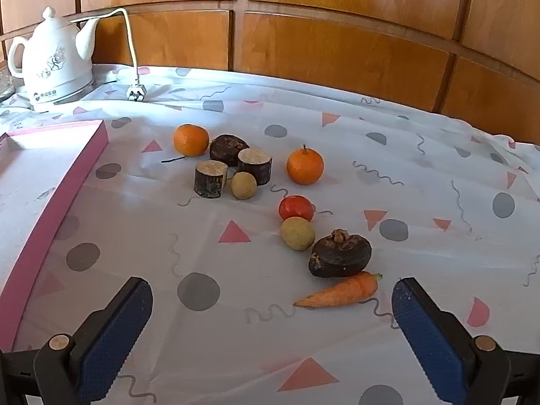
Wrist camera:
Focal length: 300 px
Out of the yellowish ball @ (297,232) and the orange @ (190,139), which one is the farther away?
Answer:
orange
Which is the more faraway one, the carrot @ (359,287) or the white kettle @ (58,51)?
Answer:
white kettle
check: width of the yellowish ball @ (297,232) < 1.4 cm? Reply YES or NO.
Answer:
NO
